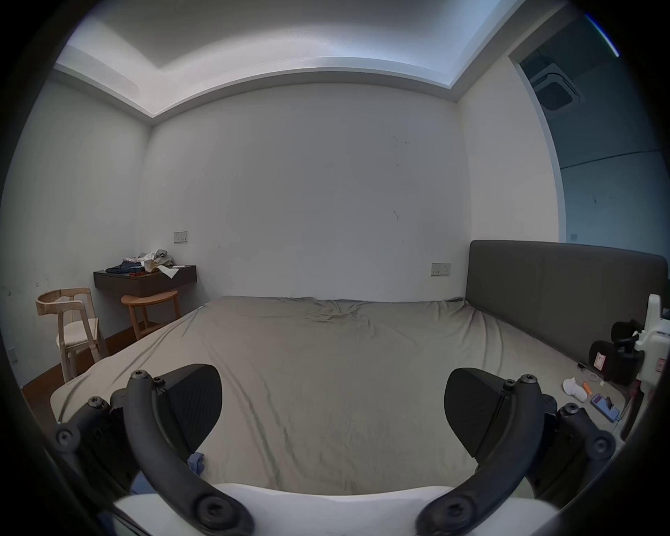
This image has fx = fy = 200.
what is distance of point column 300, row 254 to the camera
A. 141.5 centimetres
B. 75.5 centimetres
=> A
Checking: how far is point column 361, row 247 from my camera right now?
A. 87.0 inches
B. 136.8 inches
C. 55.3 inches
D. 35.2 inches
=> C
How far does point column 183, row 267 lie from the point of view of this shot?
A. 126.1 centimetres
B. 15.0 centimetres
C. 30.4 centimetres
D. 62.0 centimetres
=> A
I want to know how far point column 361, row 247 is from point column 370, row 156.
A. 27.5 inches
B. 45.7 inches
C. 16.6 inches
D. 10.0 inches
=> A
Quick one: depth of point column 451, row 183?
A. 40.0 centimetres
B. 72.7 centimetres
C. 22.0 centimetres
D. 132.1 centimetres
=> D
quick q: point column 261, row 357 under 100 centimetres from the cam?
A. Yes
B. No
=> A
